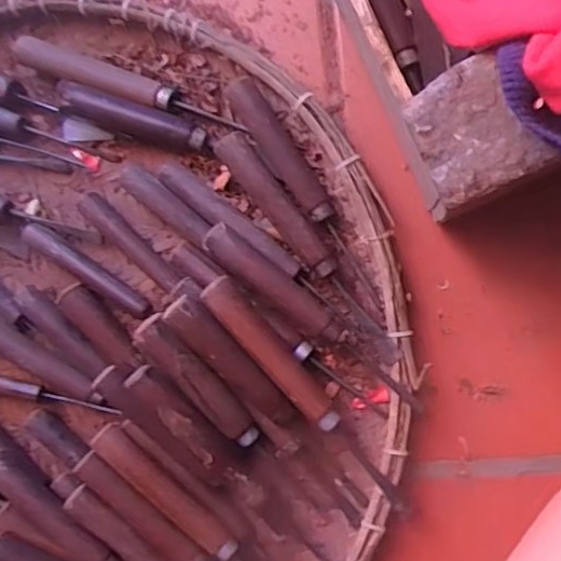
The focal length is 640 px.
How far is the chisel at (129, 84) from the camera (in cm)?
44.4
